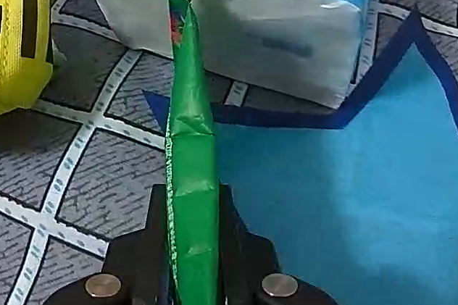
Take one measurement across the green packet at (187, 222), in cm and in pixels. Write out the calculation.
Actual span ≈ 1.1 cm
Edges: (167, 223), (219, 222)
Span in the image = sqrt((219 - 167)^2 + (223 - 222)^2) = 52 px
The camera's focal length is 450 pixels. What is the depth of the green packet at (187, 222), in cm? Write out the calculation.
Distance from the camera = focal length * actual span / span in the image = 450 * 1.1 / 52 = 9.5 cm
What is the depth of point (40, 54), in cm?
13.8
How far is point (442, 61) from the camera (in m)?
0.15
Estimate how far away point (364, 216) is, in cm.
12.4
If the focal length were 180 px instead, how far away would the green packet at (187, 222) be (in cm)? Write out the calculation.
Distance from the camera = focal length * actual span / span in the image = 180 * 1.1 / 52 = 3.8 cm
